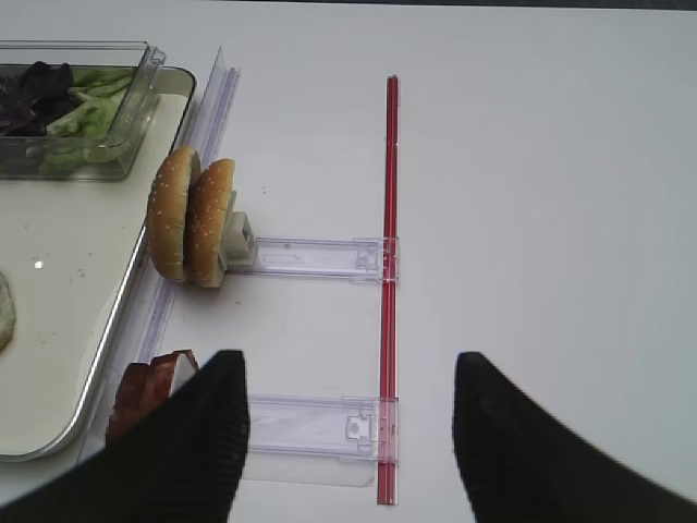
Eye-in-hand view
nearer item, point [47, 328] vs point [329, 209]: point [47, 328]
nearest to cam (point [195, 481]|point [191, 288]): point [195, 481]
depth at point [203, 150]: 47.7 centimeters
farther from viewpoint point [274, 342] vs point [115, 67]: point [115, 67]
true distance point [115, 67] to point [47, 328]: 25.5 centimeters
